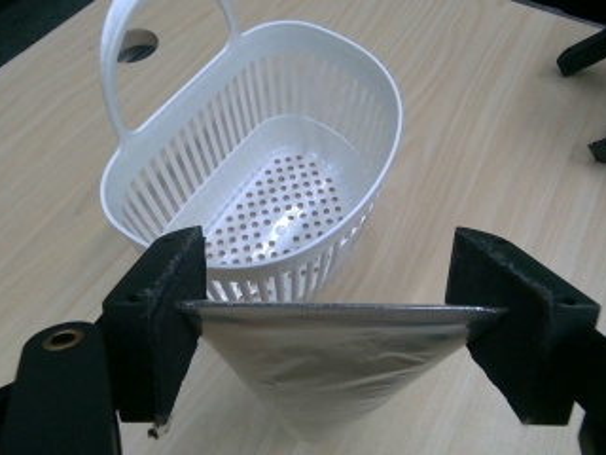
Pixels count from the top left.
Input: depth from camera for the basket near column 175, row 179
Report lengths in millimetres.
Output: about 238 mm
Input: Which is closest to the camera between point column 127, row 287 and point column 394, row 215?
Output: point column 127, row 287
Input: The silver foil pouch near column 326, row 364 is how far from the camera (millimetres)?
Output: about 81 mm
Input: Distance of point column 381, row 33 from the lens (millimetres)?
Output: about 391 mm
